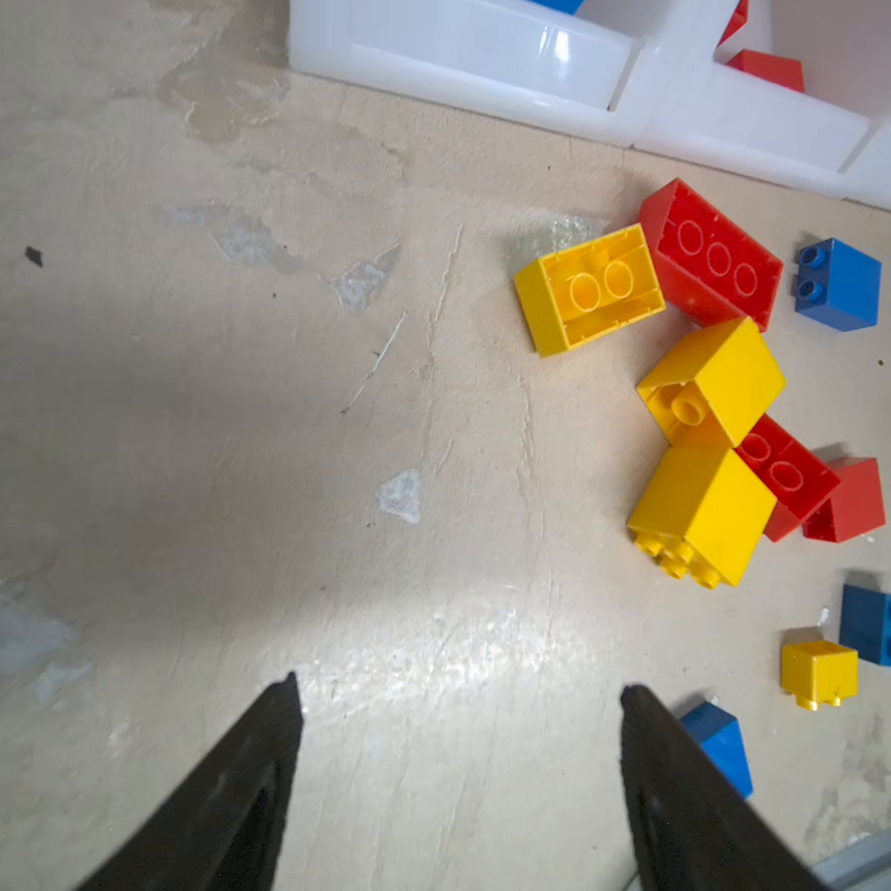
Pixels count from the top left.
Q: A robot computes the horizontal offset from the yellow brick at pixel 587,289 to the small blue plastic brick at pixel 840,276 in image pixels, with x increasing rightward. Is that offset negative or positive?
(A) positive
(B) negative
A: A
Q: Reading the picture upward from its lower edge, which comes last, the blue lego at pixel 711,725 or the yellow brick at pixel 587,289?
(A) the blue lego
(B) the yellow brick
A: B
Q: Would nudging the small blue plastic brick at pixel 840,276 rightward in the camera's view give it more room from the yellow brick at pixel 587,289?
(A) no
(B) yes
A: B
